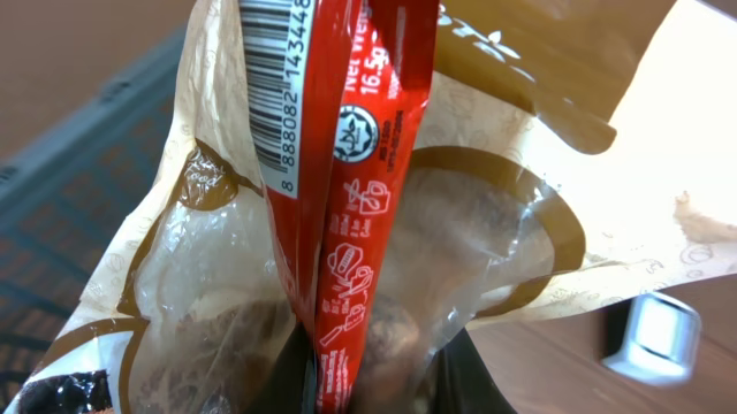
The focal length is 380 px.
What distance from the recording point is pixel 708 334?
0.652 meters

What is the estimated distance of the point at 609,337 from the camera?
617 mm

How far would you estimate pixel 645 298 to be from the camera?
1.860 feet

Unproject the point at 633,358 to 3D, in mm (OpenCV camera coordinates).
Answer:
(392, 223, 550)

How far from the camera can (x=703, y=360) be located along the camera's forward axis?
64.3 cm

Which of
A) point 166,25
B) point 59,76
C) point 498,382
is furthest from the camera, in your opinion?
point 166,25

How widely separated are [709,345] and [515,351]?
1.279 ft

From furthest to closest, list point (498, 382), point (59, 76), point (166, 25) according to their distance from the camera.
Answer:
point (166, 25), point (59, 76), point (498, 382)

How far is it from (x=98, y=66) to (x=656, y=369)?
1.016 m

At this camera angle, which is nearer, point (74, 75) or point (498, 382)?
point (498, 382)

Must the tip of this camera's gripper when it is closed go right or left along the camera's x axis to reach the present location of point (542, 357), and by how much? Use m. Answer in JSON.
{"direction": "right", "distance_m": 0.272}

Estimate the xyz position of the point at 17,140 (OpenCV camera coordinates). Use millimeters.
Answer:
(-518, -99, 545)

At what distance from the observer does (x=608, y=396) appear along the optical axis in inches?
22.73

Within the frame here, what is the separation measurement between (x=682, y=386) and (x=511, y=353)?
12.12 inches

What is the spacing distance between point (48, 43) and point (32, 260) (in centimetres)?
41.7

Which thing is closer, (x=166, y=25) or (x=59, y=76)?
(x=59, y=76)

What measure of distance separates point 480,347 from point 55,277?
57.9 centimetres

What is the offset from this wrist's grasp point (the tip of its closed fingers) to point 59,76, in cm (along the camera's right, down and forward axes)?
(-50.8, -25.0, 51.1)

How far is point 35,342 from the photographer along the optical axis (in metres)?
0.434

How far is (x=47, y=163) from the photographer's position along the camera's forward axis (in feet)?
1.376

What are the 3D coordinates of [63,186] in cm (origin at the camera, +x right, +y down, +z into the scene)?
(-35.8, -2.5, 43.3)

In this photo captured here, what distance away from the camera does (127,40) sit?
0.667 m

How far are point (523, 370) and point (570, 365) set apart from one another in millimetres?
87

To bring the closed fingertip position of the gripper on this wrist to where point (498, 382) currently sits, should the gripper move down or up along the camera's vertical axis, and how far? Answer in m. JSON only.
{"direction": "down", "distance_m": 0.225}

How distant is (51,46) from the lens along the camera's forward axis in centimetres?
62.8

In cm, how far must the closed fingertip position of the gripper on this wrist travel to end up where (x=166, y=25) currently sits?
81.3
